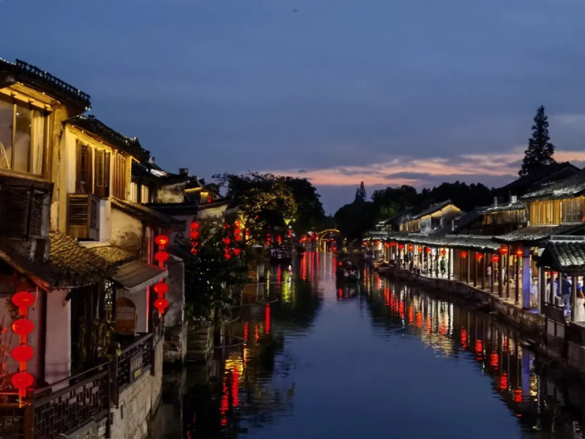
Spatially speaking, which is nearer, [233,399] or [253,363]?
[233,399]

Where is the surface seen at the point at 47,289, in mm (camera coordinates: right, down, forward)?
(-3899, 1106, 11885)

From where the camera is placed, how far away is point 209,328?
1183 inches

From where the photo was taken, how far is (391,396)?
25.1 m

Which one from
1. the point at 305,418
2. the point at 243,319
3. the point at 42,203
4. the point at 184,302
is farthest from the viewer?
the point at 243,319

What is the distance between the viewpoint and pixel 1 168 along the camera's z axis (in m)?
12.7

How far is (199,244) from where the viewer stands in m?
31.7

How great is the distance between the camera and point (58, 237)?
15370mm

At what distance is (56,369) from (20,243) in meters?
2.64

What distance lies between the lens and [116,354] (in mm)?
14892

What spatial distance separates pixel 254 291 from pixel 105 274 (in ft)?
143

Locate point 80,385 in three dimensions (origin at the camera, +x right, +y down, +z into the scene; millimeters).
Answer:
(-3562, 2776, 12541)

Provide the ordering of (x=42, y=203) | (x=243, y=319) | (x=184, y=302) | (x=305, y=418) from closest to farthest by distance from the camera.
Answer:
(x=42, y=203), (x=305, y=418), (x=184, y=302), (x=243, y=319)

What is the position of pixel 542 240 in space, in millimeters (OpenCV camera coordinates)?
(12013, 1022, 35963)

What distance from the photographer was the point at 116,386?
14533 millimetres

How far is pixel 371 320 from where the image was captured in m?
44.7

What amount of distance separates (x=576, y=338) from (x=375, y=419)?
30.0ft

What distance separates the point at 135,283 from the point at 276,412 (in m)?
7.21

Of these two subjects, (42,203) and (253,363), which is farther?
(253,363)

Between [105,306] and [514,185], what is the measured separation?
59019 mm

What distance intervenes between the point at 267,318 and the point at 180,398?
64.4 ft

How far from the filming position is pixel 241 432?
20.8m

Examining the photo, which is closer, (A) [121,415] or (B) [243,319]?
(A) [121,415]
